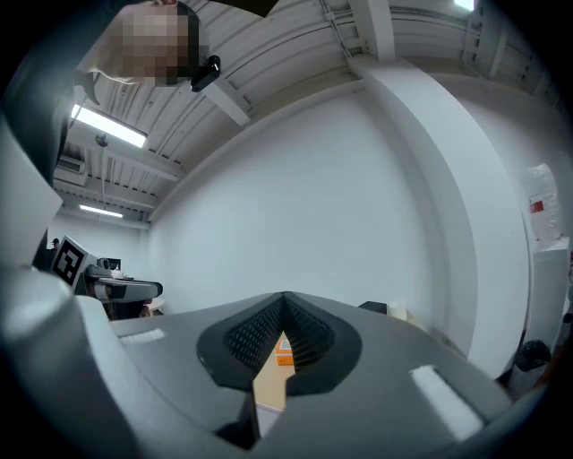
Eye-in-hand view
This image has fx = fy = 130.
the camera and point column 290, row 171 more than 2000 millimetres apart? No.
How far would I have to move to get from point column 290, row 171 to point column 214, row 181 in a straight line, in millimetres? About 1091 millimetres.
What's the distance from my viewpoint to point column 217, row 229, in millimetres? About 1406 millimetres.
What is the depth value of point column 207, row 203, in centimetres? About 158.0 centimetres.
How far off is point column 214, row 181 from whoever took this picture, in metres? About 1.586 metres.
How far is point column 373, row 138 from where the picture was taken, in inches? About 32.2 inches.
